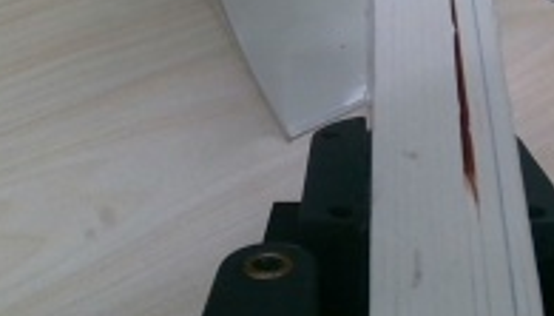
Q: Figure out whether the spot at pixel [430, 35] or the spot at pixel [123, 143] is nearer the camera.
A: Should be the spot at pixel [430, 35].
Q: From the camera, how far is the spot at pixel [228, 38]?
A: Roughly 27.9 centimetres.
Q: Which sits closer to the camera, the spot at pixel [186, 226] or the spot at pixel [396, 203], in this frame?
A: That would be the spot at pixel [396, 203].
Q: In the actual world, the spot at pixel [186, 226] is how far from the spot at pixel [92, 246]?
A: The distance is about 3.6 centimetres.
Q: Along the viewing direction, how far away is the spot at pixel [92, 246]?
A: Its depth is about 24.5 centimetres.
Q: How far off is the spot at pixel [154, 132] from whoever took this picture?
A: 26.3 centimetres from the camera.
